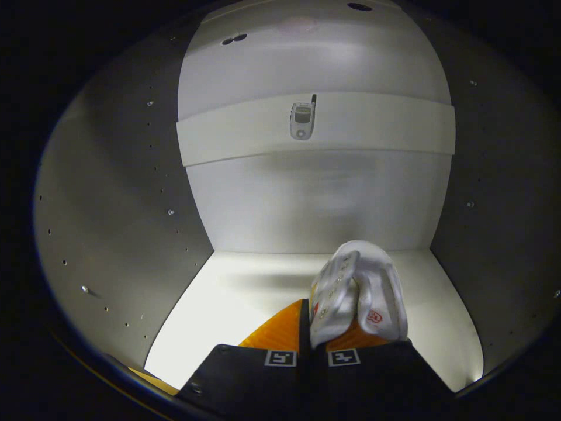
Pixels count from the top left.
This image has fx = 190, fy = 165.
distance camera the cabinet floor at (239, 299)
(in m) 0.199m
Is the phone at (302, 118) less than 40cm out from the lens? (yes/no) yes
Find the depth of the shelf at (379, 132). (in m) 0.165m
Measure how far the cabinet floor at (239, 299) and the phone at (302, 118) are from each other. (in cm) 23.9cm
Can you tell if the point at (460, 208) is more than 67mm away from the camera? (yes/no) yes
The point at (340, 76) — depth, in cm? 14.6cm
